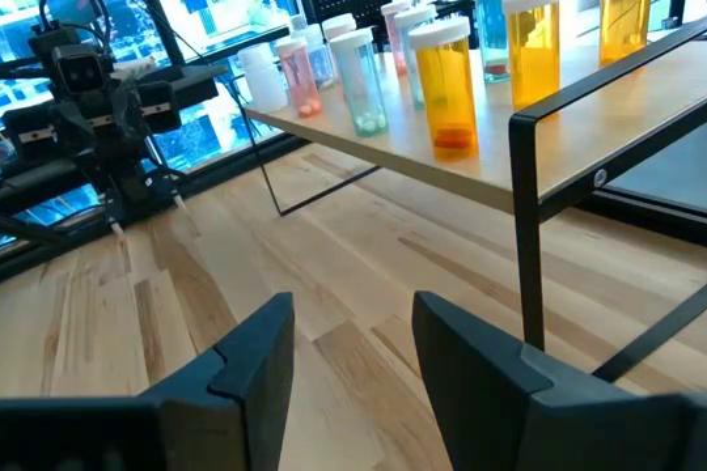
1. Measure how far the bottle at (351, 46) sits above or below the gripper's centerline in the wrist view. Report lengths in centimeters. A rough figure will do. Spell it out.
up: seven centimetres
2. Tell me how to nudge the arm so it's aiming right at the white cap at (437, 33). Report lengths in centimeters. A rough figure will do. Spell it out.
right: four centimetres and up: seven centimetres
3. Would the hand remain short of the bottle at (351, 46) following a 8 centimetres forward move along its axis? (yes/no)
yes
